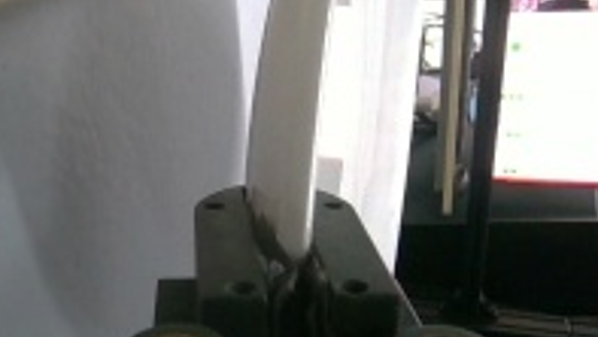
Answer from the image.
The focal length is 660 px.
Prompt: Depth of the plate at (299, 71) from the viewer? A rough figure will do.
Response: About 10 cm.

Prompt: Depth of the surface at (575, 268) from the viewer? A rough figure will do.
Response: About 151 cm.

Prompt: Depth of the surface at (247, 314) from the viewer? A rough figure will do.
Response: About 8 cm.

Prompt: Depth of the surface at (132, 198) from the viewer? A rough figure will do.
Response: About 18 cm.

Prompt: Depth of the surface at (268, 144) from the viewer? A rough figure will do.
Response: About 11 cm.

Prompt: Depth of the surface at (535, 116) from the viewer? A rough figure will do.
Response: About 185 cm.

